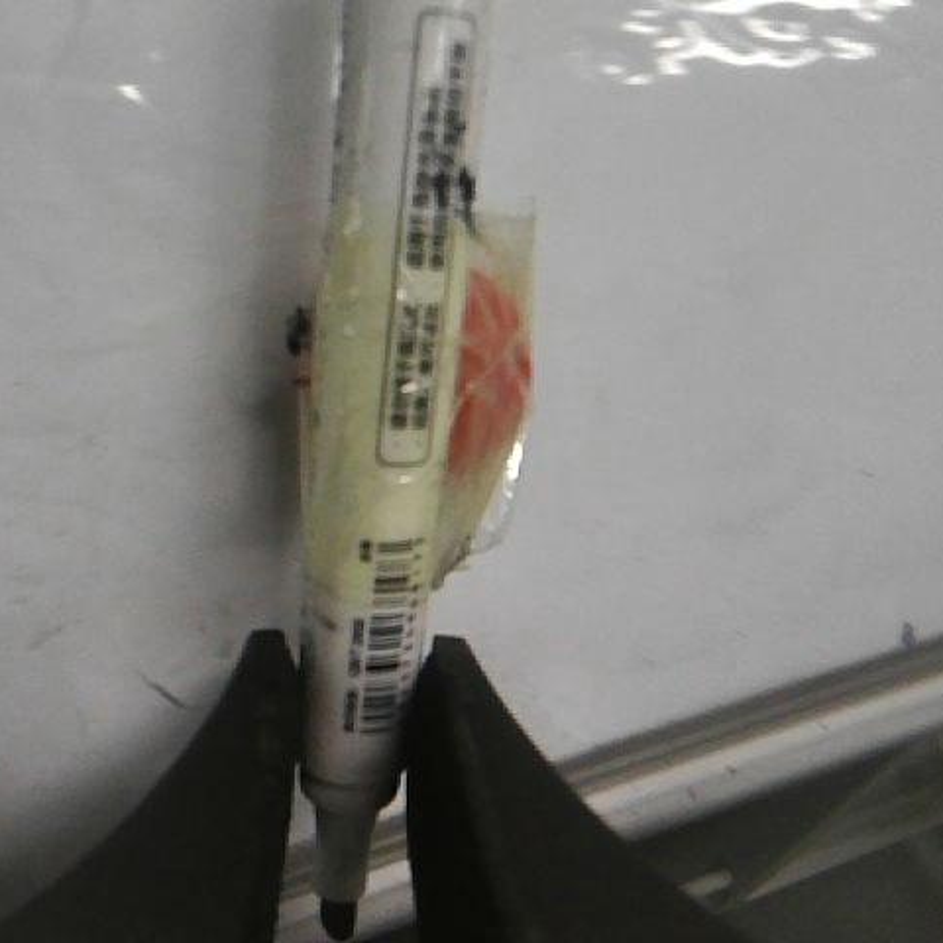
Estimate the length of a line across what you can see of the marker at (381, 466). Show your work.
Actual size ~ 1.6 cm
Opposite edges: (305, 458), (447, 473)
Apparent size = sqrt((447 - 305)**2 + (473 - 458)**2) = 143 px
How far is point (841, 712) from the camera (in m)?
0.187
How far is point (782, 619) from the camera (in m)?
0.180
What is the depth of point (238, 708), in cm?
9.3
